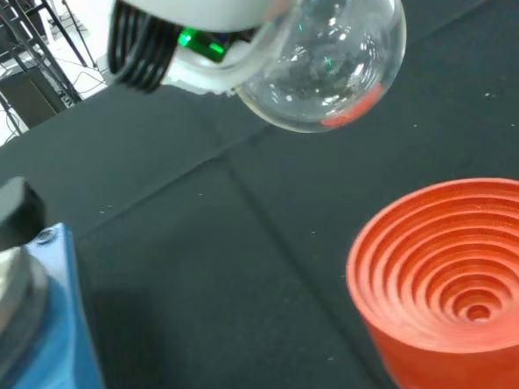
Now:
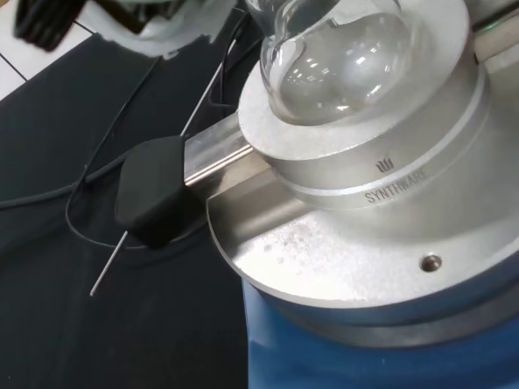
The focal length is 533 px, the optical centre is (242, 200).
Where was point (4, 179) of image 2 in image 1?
out of view
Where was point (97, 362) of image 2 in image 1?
out of view
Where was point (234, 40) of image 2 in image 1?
out of view
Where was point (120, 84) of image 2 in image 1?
out of view
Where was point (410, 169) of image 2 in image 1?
out of view
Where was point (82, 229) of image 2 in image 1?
out of view
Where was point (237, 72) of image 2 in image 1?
out of view
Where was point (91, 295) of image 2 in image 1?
out of view
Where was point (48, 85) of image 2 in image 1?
out of view
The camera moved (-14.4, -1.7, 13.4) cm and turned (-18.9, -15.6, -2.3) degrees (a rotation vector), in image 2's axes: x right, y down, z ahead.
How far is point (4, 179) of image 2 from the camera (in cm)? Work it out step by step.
In image 1: out of view, so can't triangulate
Depth by eye ~ 58.1 cm
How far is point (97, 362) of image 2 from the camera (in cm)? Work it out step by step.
In image 1: out of view, so can't triangulate
Depth by eye ~ 33.3 cm
